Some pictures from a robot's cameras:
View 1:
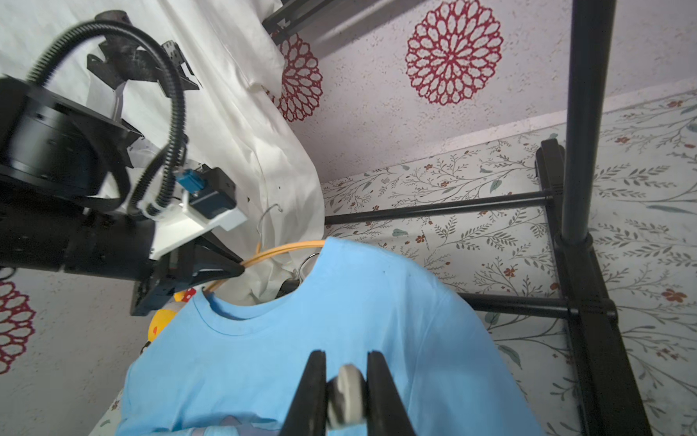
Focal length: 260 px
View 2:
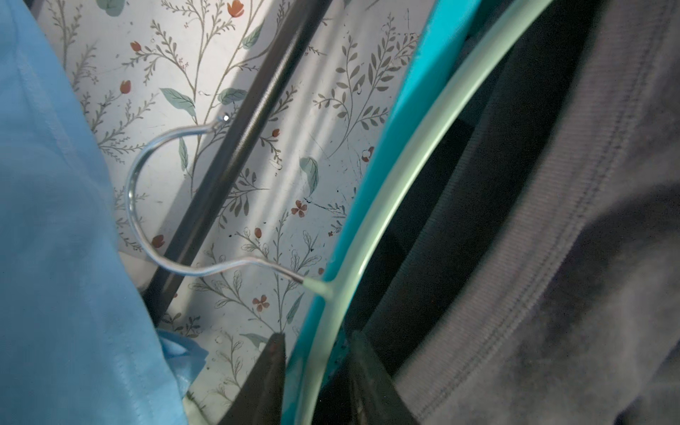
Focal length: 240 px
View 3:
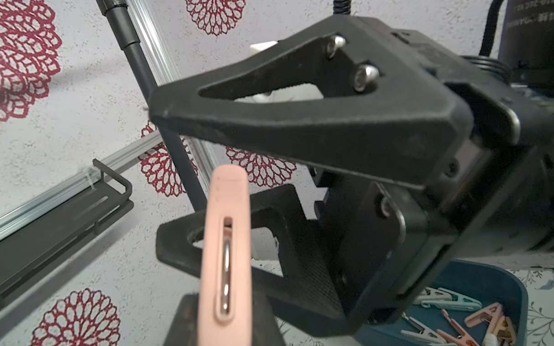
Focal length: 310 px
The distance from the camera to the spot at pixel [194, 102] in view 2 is 0.172m.
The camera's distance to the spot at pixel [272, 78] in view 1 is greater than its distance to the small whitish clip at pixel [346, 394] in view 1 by 0.356m.
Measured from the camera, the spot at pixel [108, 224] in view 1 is 0.213m away.
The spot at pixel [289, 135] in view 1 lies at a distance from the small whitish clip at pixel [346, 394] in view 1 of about 0.391m.
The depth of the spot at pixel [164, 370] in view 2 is 0.146m.
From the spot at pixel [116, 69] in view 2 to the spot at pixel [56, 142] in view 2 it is 0.061m.
